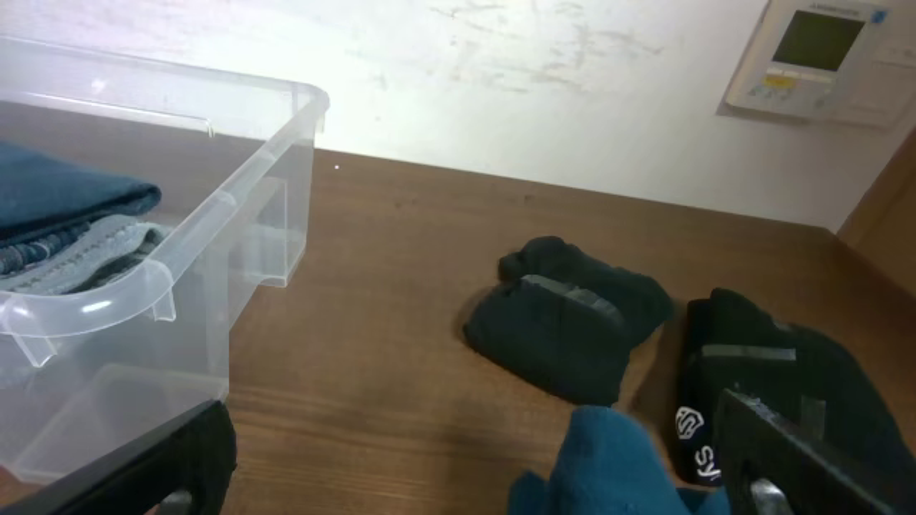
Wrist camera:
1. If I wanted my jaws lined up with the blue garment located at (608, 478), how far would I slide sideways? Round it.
2 inches to the right
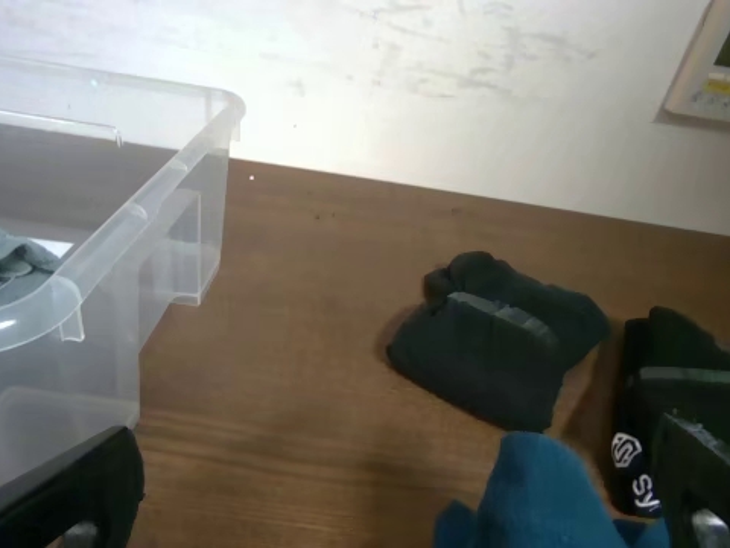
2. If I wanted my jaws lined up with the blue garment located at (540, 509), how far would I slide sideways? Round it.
2 inches to the right
